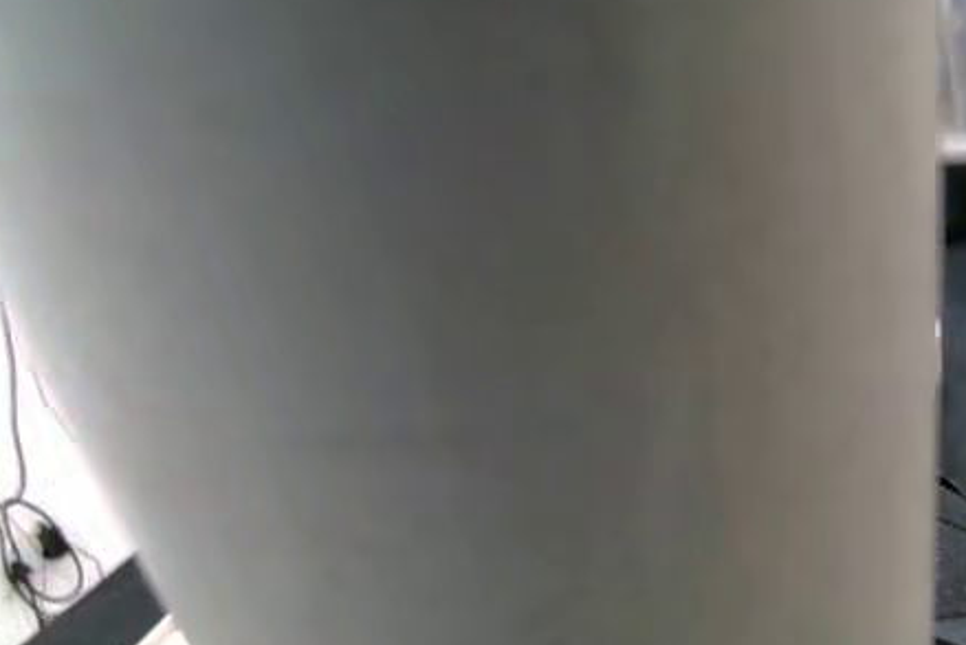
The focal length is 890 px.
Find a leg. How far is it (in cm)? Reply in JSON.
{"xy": [535, 315], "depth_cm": 4.7}
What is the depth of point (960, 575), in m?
0.070
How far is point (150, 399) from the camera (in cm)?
5.2
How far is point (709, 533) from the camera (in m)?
0.054
